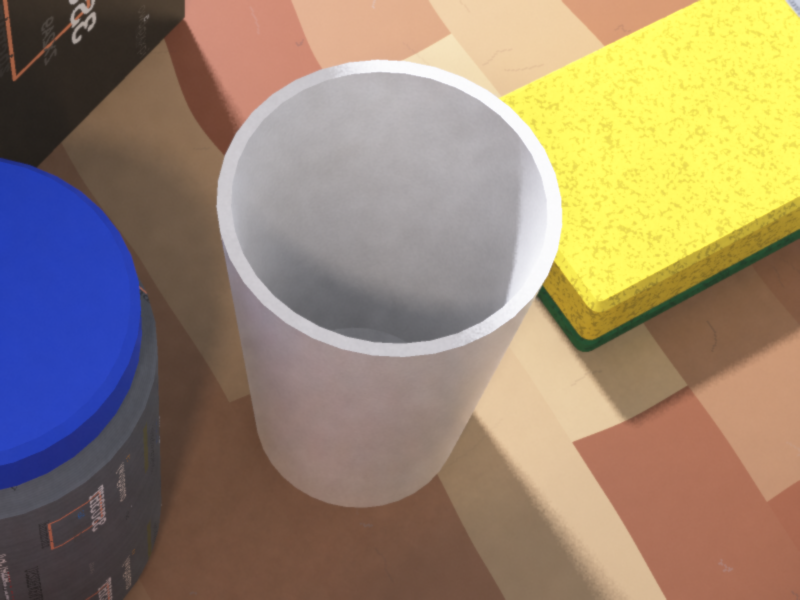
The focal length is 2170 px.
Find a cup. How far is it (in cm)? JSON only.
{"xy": [379, 257], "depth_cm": 52.6}
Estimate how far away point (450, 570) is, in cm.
52.6
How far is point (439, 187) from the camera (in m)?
0.498
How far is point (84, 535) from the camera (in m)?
0.458
